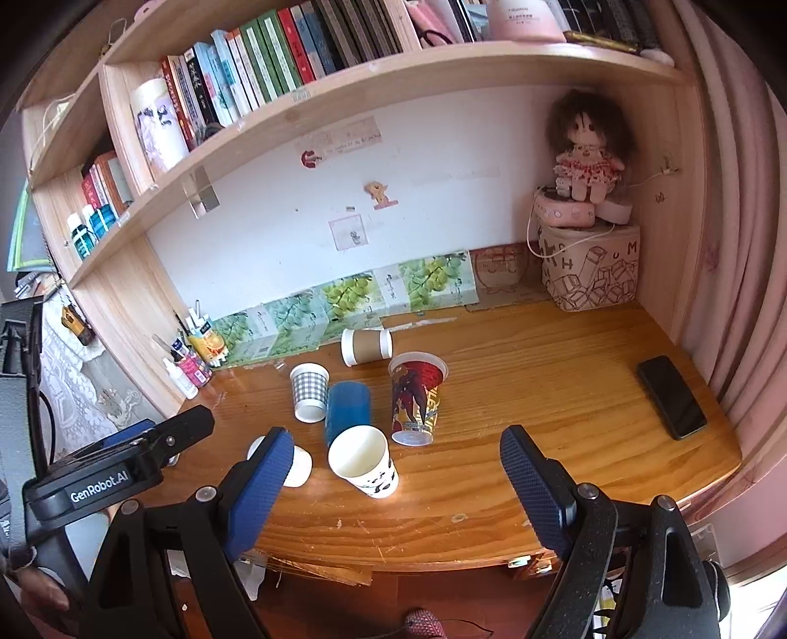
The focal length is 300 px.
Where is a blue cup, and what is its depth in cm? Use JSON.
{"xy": [348, 409], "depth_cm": 43.2}
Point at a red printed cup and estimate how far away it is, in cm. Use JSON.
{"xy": [416, 373], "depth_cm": 41.7}
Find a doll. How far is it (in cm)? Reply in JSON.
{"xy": [591, 136], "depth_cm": 34.1}
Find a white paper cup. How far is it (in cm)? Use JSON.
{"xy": [359, 458], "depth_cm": 36.3}
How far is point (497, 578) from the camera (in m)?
0.744
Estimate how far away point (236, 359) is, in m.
0.753
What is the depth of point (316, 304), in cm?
72.6
